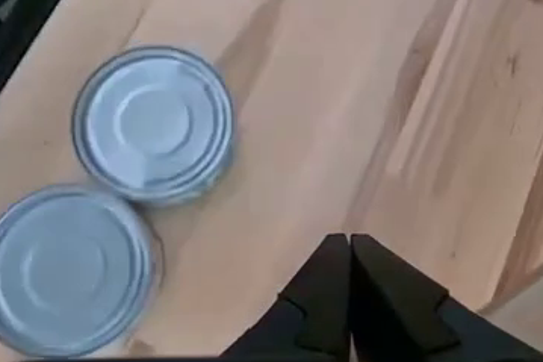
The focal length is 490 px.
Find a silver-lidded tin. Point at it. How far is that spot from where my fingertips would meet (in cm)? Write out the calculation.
Where the fingertips would meet: at (355, 253), depth ≈ 10.9 cm
Silver-lidded tin: at (152, 111), depth ≈ 26.3 cm
Forward = object depth - fingertip depth = 26.3 - 10.9 = 15.4 cm
Right of the fingertips ≈ -9.5 cm
Down from the fingertips ≈ -5.0 cm
Straight-line distance = √(forward² + right² + down²) = √(15.4² + (-9.5)² + (-5.0)²) = 18.8 cm
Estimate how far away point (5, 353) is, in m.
0.26
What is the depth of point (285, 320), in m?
0.07
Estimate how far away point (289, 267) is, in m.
0.28
